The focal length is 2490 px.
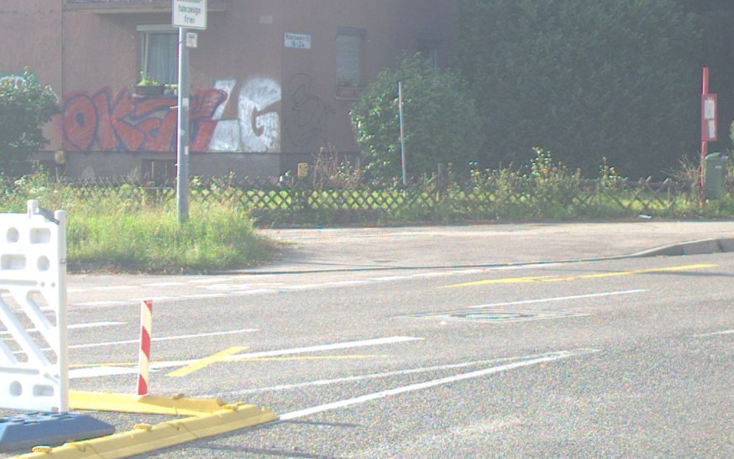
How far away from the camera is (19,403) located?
1216 centimetres

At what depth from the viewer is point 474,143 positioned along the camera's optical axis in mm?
45869

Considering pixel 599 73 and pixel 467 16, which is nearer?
pixel 599 73

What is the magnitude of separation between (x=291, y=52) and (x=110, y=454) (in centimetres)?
3750

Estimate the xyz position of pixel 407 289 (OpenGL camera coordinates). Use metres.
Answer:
(0.40, -0.58, -24.36)

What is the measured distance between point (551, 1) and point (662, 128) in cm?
335

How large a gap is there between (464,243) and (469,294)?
7824mm

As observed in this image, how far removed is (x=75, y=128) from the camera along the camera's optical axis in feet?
167

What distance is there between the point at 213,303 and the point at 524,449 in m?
10.4

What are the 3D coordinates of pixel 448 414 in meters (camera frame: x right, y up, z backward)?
(0.44, -0.99, -13.43)

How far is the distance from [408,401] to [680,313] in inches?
286

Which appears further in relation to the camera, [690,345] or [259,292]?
[259,292]

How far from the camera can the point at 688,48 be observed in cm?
4970

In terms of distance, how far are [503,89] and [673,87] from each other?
11.1ft

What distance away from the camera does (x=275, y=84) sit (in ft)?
159

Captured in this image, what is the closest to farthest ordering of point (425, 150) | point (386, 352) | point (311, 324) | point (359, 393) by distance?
point (359, 393)
point (386, 352)
point (311, 324)
point (425, 150)

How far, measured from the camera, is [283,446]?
12010 millimetres

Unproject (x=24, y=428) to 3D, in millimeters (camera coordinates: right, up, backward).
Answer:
(-1612, -926, -11733)

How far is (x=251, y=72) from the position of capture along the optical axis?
160 ft

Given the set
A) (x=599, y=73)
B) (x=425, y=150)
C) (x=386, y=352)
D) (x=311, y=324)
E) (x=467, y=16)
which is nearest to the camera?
(x=386, y=352)

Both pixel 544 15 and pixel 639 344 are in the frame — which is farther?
pixel 544 15

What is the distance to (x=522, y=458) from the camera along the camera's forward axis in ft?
38.5

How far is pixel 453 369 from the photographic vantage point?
1604cm
